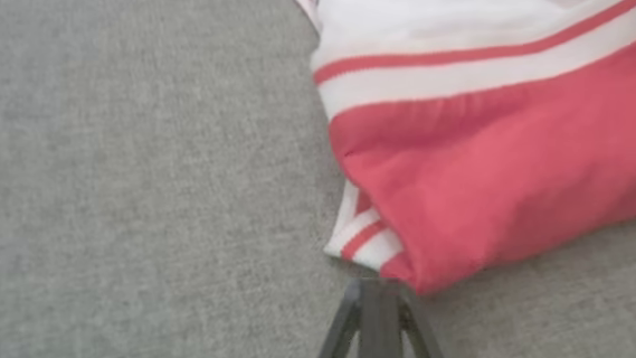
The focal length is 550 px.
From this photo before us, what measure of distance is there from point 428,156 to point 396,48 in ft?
0.104

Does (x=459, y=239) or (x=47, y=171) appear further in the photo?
(x=47, y=171)

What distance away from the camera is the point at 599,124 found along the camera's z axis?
5.14 inches

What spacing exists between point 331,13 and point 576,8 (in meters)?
0.073

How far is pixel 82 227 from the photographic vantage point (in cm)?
12.7

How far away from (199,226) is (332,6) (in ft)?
0.271

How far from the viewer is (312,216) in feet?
0.428

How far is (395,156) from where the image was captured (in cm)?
12.7

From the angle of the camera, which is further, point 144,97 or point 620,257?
point 144,97

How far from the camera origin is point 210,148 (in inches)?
5.72

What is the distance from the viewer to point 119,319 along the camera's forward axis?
111mm

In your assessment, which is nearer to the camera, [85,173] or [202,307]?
[202,307]

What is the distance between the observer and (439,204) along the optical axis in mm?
115

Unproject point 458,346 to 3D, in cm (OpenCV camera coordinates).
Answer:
(2.9, 3.5, 10.8)

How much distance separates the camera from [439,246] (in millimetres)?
106

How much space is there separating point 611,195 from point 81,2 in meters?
0.173

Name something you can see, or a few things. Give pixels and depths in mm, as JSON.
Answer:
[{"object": "garment", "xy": [614, 122], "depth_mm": 131}]

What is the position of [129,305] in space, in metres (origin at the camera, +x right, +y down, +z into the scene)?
(-0.039, 0.026, 0.114)
